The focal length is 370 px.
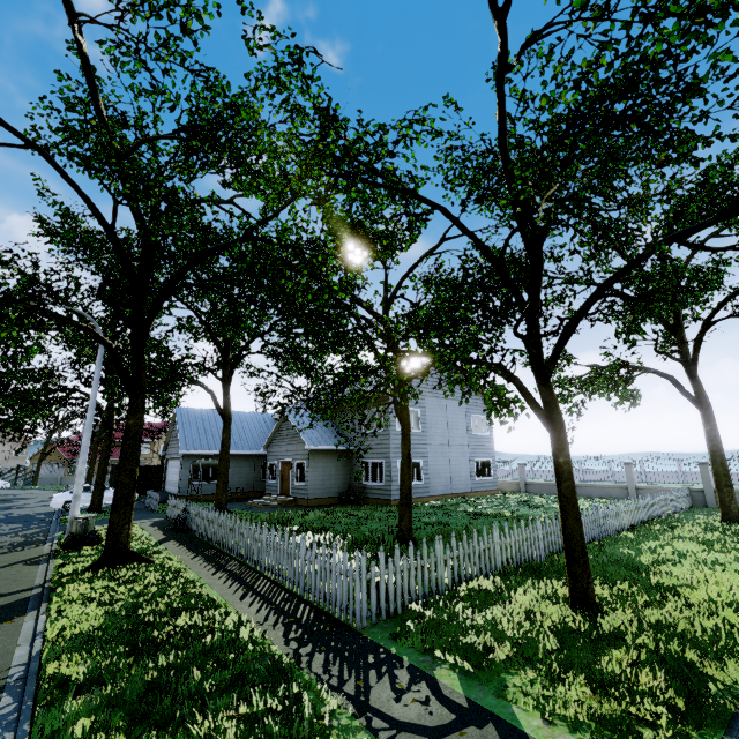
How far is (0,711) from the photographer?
14.1 feet

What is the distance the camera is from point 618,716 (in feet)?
12.8

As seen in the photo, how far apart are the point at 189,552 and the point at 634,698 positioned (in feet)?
36.9

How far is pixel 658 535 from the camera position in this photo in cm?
1218

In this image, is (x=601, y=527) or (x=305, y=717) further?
(x=601, y=527)

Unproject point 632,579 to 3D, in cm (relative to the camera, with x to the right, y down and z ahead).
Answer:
(574, 458, 807)

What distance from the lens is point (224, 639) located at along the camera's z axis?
18.8 feet

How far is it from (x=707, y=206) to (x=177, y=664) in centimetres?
2055

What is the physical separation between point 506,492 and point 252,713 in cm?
2495

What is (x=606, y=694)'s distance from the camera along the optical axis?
14.5ft

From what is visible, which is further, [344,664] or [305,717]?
[344,664]

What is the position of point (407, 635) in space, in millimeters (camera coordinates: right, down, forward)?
(570, 4041, 5609)

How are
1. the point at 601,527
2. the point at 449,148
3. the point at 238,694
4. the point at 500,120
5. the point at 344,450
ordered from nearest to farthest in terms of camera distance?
the point at 238,694, the point at 500,120, the point at 449,148, the point at 601,527, the point at 344,450

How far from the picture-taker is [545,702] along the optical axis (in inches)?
165

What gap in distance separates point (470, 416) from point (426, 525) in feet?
42.0

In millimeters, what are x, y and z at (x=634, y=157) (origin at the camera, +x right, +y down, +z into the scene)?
(3303, -2641, 4605)

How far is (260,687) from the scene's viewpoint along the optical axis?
4.34m

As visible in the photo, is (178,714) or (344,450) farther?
(344,450)

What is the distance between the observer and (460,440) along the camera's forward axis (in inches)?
965

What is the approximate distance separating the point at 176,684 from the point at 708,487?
24069 millimetres

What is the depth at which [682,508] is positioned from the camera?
59.0 feet

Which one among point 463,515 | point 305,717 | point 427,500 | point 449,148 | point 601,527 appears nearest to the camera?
point 305,717

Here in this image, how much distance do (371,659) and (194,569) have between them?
6.29 metres
